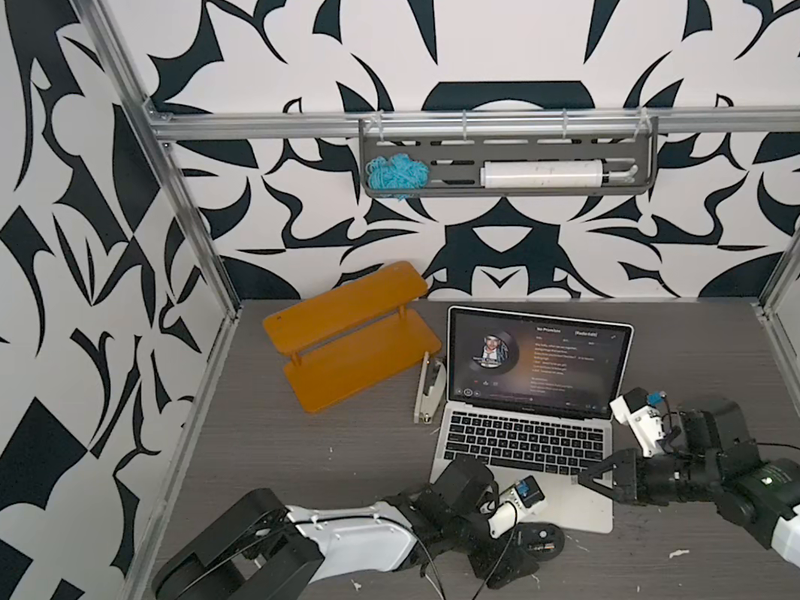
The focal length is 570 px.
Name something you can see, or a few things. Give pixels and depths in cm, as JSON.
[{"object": "grey stapler", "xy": [433, 374], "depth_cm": 107.6}, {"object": "teal cloth ball", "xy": [402, 176], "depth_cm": 92.1}, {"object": "white paper roll", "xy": [572, 177], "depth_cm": 91.5}]
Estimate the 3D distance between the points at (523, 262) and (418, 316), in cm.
24.6
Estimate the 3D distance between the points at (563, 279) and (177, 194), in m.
0.760
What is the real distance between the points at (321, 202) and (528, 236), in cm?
40.7
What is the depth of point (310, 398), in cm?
104.7
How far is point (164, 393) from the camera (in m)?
1.028
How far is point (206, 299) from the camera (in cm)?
120.6
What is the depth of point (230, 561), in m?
0.496
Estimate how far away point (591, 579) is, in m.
0.861
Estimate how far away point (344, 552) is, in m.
0.522
